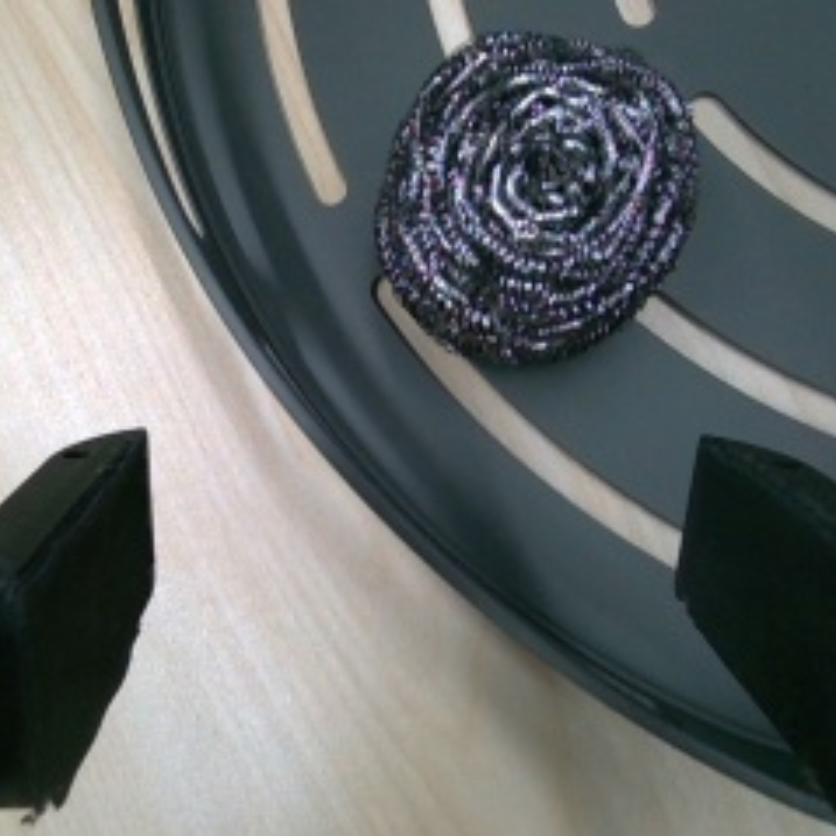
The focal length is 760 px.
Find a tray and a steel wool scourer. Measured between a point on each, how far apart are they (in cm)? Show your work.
Tray: at (806, 285), depth ≈ 16.3 cm
Steel wool scourer: at (543, 218), depth ≈ 13.1 cm
Difference in the image plane ≈ 6.5 cm
Depth difference = 16.3 − 13.1 = 3.2 cm
Distance = √(difference in the image plane² + depth difference²) = √(6.5² + 3.2²) = 7.2 cm
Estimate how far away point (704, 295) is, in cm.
16.5
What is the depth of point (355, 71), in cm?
17.9
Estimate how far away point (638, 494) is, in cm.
16.4
